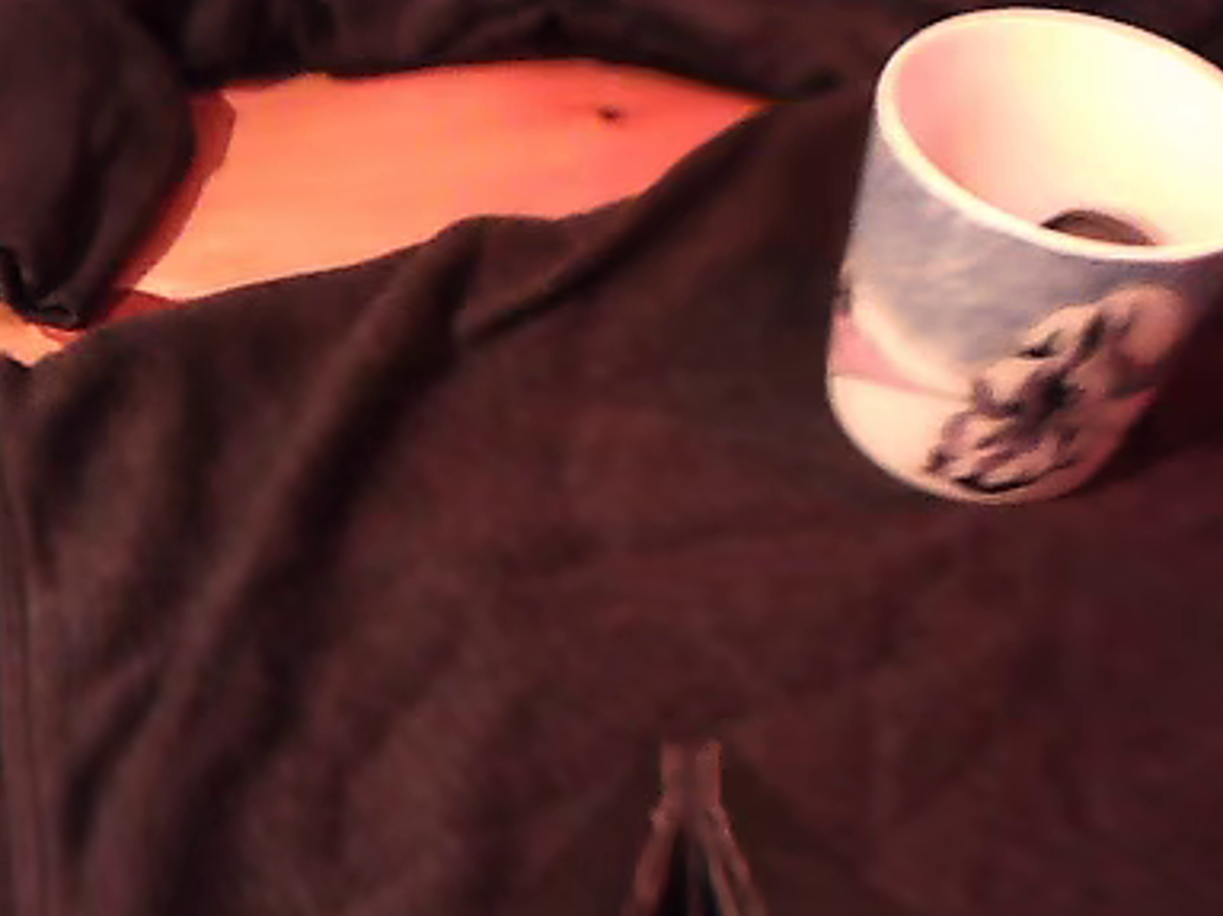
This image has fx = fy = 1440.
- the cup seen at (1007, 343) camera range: 28.9 cm.
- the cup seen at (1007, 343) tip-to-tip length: 10.9 cm.
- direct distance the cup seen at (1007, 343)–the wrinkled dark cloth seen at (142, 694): 18.0 cm.
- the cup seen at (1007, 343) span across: 7.5 cm.
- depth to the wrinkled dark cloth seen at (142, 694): 26.8 cm.
